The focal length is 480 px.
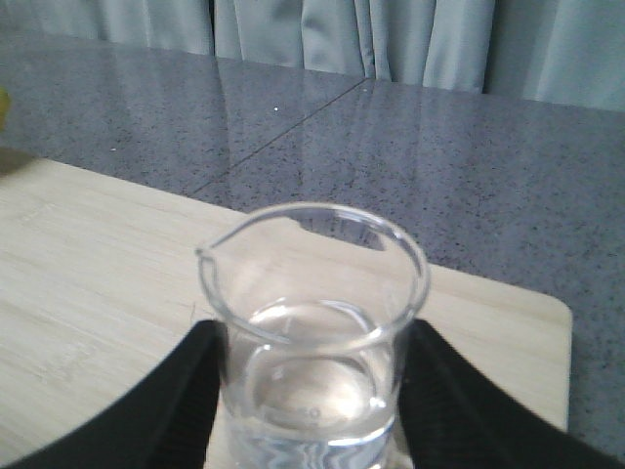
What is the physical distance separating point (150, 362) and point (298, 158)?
0.206 metres

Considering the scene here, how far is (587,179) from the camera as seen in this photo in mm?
308

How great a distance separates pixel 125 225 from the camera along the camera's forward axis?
0.221 metres

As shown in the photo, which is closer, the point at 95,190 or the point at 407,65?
the point at 95,190

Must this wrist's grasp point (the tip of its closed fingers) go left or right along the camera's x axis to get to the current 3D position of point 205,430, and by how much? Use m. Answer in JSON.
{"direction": "left", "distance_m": 0.023}

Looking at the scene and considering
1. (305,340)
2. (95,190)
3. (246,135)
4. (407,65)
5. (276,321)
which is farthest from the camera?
(407,65)

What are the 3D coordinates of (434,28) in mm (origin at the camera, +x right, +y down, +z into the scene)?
(115, -190, 470)

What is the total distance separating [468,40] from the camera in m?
0.450

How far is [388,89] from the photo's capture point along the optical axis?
1.567 feet

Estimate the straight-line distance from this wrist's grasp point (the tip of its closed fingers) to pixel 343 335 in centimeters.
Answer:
3.0

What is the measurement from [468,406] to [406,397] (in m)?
0.032

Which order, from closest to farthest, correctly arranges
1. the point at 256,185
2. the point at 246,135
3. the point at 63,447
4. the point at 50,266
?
1. the point at 63,447
2. the point at 50,266
3. the point at 256,185
4. the point at 246,135

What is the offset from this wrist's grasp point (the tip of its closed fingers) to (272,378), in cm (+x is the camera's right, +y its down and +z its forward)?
(-1.1, 0.6, 0.1)

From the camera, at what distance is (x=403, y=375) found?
0.110m

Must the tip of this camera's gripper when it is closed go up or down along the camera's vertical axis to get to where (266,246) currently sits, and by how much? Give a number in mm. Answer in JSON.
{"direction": "up", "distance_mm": 23}

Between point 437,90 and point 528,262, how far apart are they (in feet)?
0.949

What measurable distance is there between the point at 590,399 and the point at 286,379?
0.110 m

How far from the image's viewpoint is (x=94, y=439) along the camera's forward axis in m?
0.068

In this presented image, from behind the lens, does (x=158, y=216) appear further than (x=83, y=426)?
Yes

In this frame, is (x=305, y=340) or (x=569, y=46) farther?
(x=569, y=46)

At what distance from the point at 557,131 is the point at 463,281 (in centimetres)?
25.2

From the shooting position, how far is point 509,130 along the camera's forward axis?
1.252 ft

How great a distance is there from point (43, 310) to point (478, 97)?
0.408m

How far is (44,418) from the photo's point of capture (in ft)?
0.442

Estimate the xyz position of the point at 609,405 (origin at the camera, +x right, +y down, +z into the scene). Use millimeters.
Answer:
(98, 60, 160)

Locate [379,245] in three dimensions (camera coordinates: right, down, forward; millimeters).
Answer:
(29, 10, 221)

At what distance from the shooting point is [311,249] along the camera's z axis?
0.191 m
